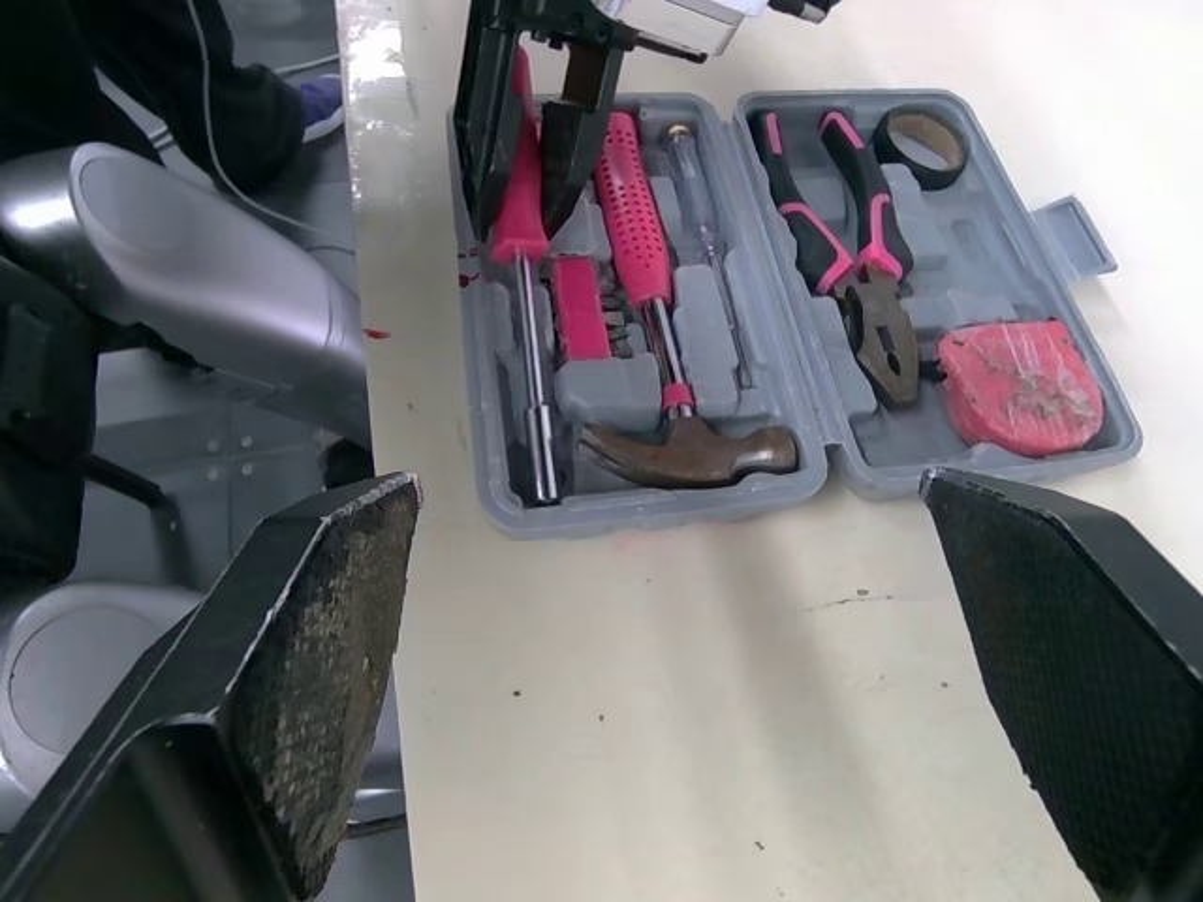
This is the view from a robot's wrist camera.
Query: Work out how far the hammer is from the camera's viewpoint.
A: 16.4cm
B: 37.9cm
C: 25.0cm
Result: C
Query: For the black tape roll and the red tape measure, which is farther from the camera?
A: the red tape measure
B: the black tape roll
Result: B
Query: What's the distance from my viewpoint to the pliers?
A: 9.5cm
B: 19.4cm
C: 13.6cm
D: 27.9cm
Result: D
